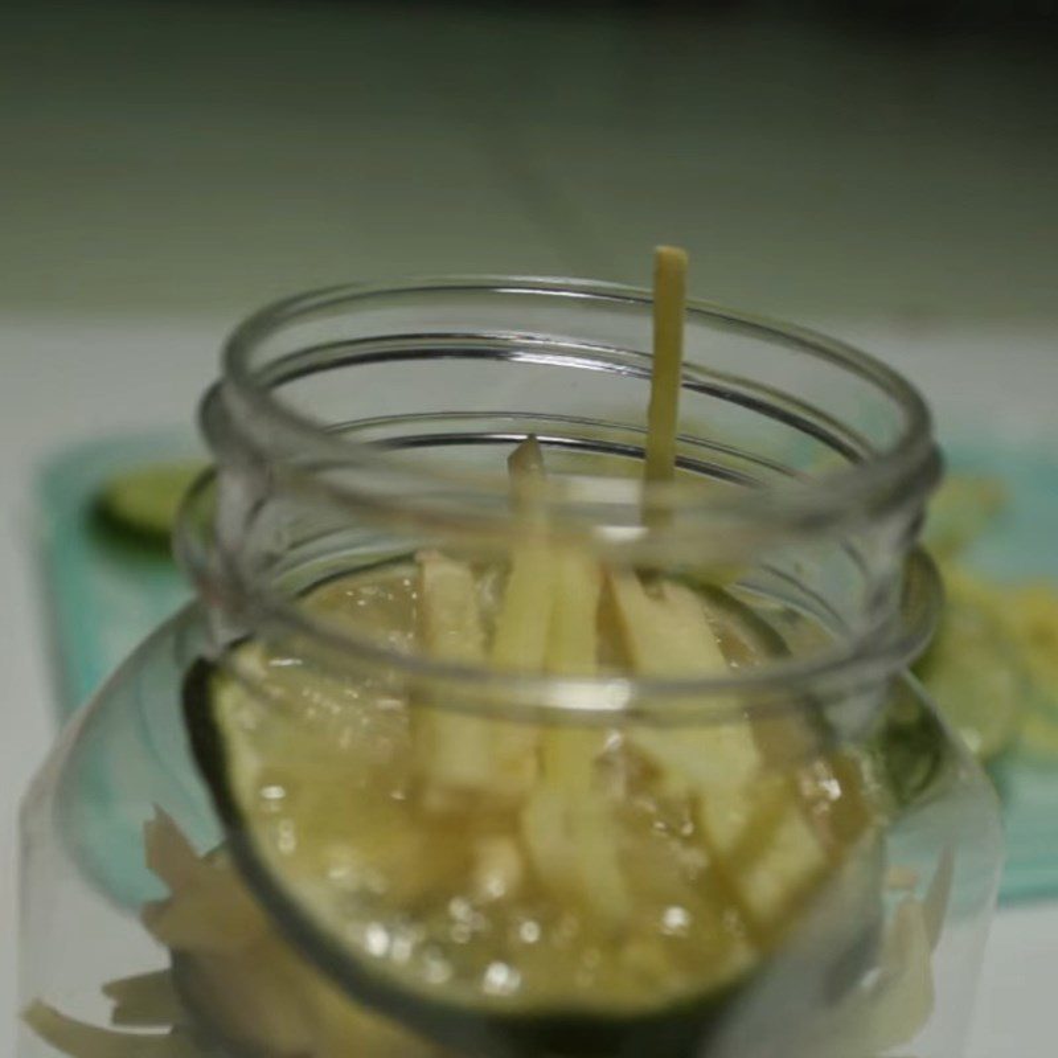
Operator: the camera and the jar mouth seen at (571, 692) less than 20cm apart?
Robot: no
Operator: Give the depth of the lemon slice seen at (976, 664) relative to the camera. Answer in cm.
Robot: 39.5cm
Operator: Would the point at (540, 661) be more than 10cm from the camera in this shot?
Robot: yes
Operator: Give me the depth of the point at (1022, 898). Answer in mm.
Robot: 346mm
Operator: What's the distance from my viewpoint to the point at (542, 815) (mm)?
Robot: 243mm
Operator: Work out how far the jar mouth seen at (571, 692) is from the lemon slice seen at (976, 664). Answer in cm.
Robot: 16.7cm
